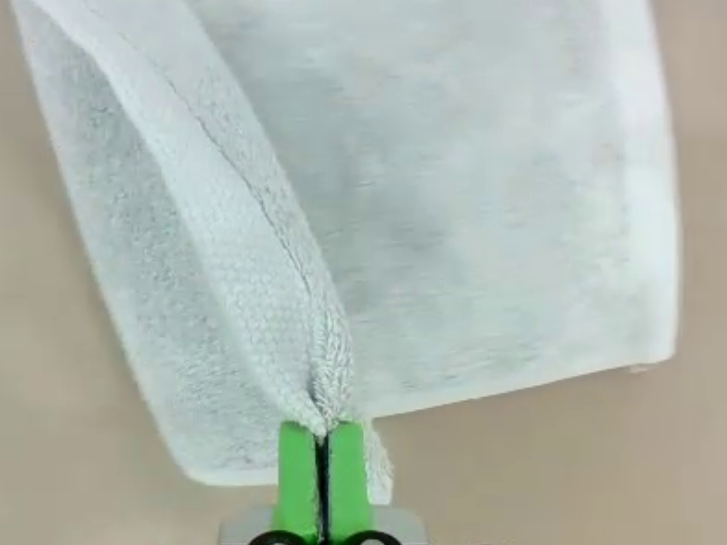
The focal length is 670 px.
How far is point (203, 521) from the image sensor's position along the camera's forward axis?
0.257 m

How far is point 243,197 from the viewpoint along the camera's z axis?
15.2 cm

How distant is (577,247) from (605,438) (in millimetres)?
80

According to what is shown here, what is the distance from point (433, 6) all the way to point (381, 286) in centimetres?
9.7

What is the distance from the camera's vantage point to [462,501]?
25.8cm

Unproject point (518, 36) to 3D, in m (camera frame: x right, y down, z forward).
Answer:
(0.053, -0.079, 0.212)

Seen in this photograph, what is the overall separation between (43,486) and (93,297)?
9.2cm

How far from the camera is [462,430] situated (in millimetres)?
249

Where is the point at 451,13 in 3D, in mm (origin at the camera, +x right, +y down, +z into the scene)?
(30, -85, 210)

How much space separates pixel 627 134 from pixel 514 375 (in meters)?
0.096

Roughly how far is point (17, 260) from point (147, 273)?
5.5cm

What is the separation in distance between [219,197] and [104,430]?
0.459 ft

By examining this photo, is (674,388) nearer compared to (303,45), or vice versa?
(303,45)

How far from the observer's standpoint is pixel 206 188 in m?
0.152

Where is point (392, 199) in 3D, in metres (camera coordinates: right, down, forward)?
(0.010, -0.025, 0.225)

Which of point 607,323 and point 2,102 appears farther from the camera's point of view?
point 607,323

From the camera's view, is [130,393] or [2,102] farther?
[130,393]

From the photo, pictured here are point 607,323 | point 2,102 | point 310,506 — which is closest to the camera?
point 310,506

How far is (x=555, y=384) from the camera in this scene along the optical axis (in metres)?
0.246

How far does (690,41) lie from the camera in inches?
8.41

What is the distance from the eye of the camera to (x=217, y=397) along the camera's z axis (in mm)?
230

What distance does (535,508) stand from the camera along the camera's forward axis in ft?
0.853

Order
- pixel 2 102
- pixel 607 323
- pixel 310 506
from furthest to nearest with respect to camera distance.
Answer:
pixel 607 323 → pixel 2 102 → pixel 310 506
